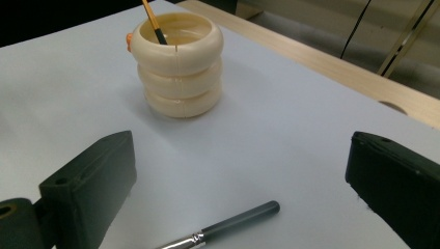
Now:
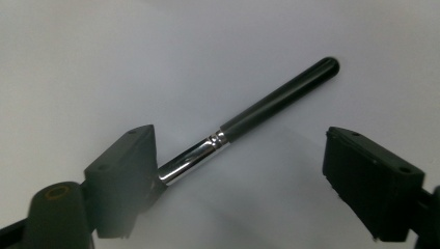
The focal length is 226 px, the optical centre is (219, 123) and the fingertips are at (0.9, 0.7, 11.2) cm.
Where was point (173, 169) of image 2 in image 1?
out of view
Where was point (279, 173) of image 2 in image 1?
out of view
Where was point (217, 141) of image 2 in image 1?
[197, 239]
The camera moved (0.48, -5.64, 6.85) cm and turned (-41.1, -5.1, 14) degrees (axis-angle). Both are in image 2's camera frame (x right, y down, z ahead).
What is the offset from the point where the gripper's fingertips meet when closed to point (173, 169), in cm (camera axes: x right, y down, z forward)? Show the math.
Match in image 1: out of view, so can't triangulate
Depth by eye: about 13.2 cm
Right of the camera = (x - centre x) * depth / focal length = (173 - 219) * 13.2 / 226 = -2.7 cm
Down from the camera = (y - centre y) * depth / focal length = (169 - 123) * 13.2 / 226 = 2.7 cm
Offset = (right, down, depth) - fingertips = (-2.7, 2.7, 13.2) - (0.9, 0.7, 11.2) = (-3.6, 2.0, 2.0) cm
Between the fingers? no
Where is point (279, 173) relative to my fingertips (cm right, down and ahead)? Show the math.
Match in image 1: out of view, so can't triangulate
Depth by eye: about 13.3 cm
Right of the camera = (x - centre x) * depth / focal length = (279 - 219) * 13.3 / 226 = 3.5 cm
Down from the camera = (y - centre y) * depth / focal length = (173 - 123) * 13.3 / 226 = 2.9 cm
Offset = (right, down, depth) - fingertips = (3.5, 2.9, 13.3) - (0.9, 0.7, 11.2) = (2.6, 2.2, 2.1) cm
Between the fingers? no
